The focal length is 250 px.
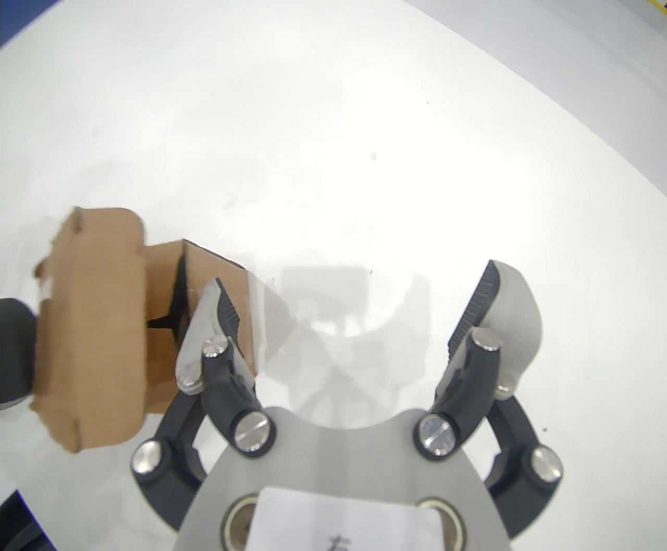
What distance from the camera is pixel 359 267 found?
20.4 cm

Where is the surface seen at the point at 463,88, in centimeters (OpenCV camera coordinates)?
(12.4, -17.9, 24.8)

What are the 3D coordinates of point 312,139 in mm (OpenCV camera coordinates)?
(-25, -117, 232)

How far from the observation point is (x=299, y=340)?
0.626 ft

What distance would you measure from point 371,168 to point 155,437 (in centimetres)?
22.5

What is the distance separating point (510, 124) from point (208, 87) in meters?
0.305

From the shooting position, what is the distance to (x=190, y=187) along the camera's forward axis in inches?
8.62

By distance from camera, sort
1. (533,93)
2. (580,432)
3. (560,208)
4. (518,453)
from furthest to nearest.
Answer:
(533,93) → (560,208) → (580,432) → (518,453)

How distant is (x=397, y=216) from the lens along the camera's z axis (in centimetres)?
21.5

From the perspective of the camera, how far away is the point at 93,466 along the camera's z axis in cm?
16.6

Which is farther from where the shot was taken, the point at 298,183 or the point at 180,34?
the point at 180,34

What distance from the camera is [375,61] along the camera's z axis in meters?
0.255

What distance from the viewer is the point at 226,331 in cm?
9.6

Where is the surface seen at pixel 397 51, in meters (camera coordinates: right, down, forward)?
(0.060, -0.228, 0.259)

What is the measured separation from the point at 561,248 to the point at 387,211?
15.2 centimetres

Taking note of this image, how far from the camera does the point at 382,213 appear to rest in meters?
0.216

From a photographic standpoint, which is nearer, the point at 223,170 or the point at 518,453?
the point at 518,453

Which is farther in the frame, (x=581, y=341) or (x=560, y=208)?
(x=560, y=208)

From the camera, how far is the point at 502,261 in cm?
20.7

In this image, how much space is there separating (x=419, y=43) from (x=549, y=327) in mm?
310

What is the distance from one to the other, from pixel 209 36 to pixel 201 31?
0.015 metres

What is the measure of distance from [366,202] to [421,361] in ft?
0.446

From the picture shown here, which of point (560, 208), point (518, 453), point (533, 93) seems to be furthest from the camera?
point (533, 93)
